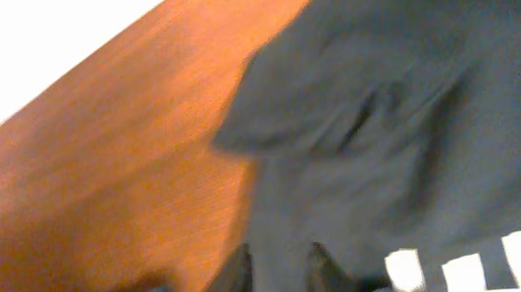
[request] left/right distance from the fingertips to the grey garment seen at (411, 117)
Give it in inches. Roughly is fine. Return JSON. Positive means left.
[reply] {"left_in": -3}
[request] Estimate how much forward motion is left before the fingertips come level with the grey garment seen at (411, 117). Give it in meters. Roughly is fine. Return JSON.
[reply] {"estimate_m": 0.12}
